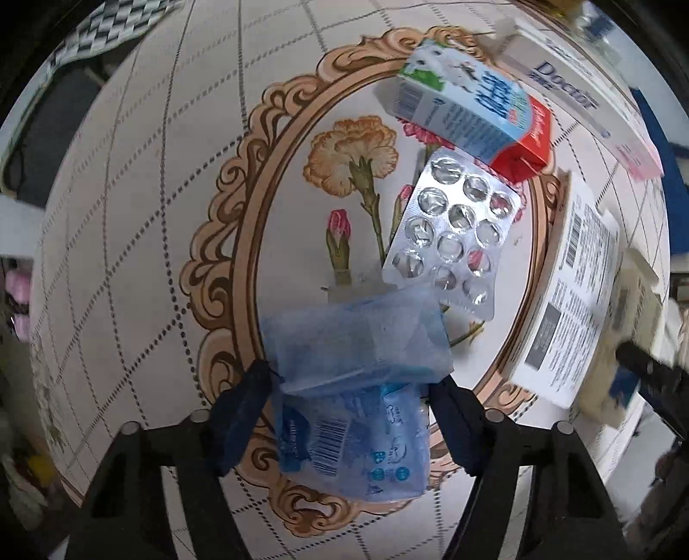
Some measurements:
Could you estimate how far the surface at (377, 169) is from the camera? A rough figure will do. 5 inches
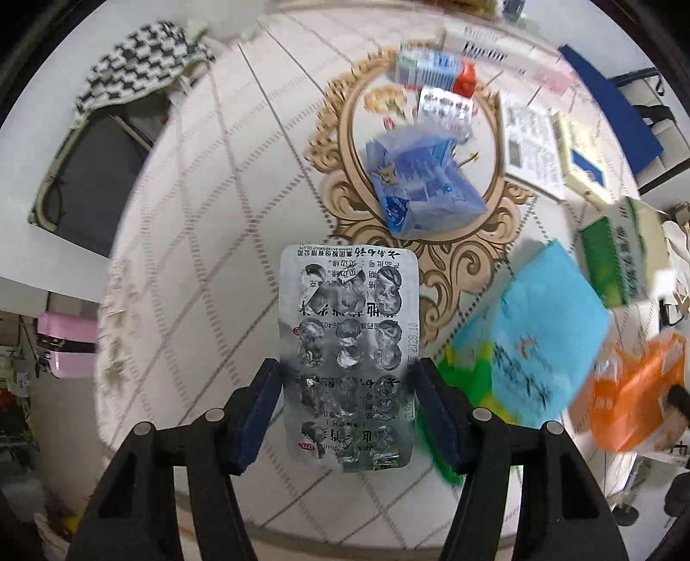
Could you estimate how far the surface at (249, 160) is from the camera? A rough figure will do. 8 inches
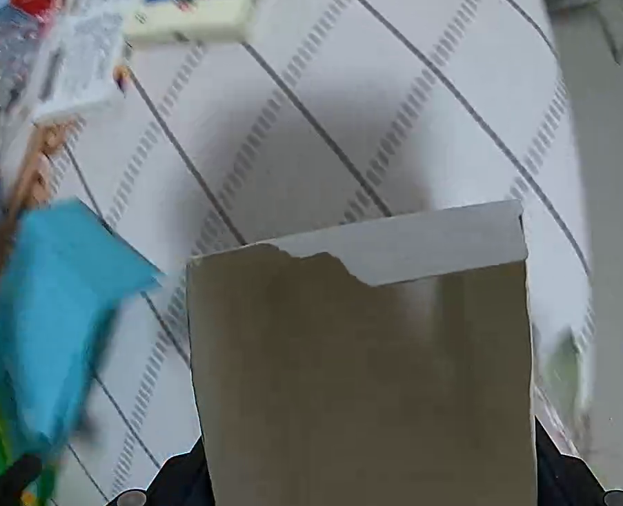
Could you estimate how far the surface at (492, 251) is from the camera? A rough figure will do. 3 inches
